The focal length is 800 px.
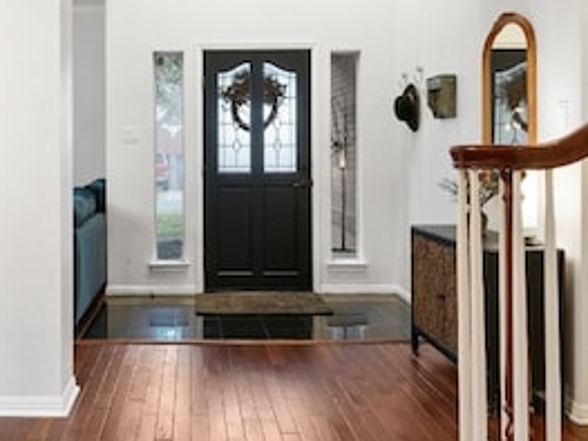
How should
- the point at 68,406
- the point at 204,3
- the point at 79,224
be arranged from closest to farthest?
the point at 68,406
the point at 79,224
the point at 204,3

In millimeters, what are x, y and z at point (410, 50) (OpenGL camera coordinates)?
(876, 1315, -6195)

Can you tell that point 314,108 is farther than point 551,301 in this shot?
Yes

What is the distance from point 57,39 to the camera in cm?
329

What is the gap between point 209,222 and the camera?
21.5 feet

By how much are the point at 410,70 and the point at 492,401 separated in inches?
123

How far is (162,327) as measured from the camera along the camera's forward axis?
208 inches

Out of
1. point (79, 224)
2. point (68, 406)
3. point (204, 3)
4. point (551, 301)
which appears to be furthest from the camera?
point (204, 3)

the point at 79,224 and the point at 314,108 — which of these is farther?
the point at 314,108

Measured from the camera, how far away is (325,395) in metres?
3.94

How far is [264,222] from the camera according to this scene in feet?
21.7

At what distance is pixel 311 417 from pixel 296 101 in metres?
3.50

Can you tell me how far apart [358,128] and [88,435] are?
398 centimetres

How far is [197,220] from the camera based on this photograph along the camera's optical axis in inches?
256

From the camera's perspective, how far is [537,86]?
3.94 meters

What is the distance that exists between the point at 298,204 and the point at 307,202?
0.25ft

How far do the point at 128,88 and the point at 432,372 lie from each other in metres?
3.36

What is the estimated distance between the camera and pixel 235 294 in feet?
21.3

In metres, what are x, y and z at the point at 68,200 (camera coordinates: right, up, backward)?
(-1.03, 0.09, -3.54)

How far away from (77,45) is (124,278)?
2400 mm

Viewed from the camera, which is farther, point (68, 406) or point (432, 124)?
point (432, 124)

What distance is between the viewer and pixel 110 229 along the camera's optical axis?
6406 mm

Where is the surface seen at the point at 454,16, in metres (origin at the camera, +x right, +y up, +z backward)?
(1.01, 1.30, -5.15)
